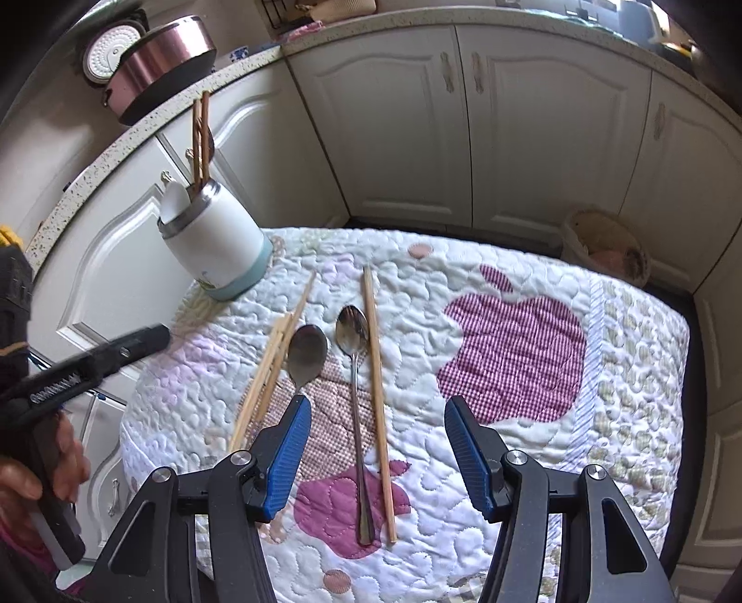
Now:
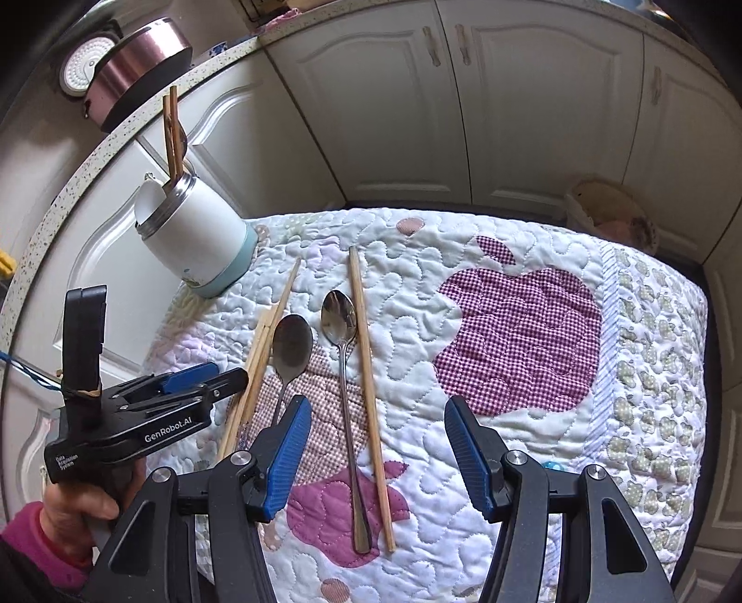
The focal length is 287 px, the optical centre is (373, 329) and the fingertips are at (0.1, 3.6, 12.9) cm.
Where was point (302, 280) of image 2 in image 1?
[317, 293]
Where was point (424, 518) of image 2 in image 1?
[424, 512]
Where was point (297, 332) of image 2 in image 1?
[312, 341]
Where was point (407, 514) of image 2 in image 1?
[409, 508]
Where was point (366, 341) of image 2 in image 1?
[377, 352]
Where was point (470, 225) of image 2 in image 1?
[474, 254]
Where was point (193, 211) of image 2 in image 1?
[217, 217]
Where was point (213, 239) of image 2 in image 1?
[233, 245]
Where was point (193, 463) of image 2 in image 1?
[199, 458]
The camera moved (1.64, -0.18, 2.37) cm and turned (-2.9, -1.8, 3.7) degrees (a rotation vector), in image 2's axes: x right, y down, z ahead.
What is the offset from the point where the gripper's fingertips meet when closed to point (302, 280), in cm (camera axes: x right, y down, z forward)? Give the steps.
In image 1: (317, 293)
Lens distortion: too large to triangulate
Estimated depth ~ 25.6 cm
Right of the camera ~ -6.5 cm
Down from the camera ~ -4.5 cm
Offset = (right, down, depth) - fingertips = (-6.5, -4.5, 25.6) - (0.1, 3.6, 12.9) = (-6.6, -8.1, 12.7) cm
Between the fingers? no
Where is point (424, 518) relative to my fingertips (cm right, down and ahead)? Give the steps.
In image 1: (424, 512)
Lens distortion: large, but it mostly cancels out here
With the camera's turn undone = (424, 512) rotated by (2.9, 1.8, -3.7) degrees = (443, 489)
Parallax in y = 489 - 518 = -29 px
Pixels from centre = 489 - 329 = 160 px
Depth = (focal length * move down - pixels from centre * move ahead) / parallax = (287 * (-0.18) - 160 * 2.37) / (-29) = (-51.66 - 379.2) / (-29) = -430.86 / (-29) = 14.9 cm
Right of the camera ~ 3.2 cm
Down from the camera ~ 11.8 cm
Offset = (right, down, depth) - fingertips = (3.2, 11.8, 14.9) - (0.1, 3.6, 12.9) = (3.1, 8.2, 2.0) cm
Between the fingers? no
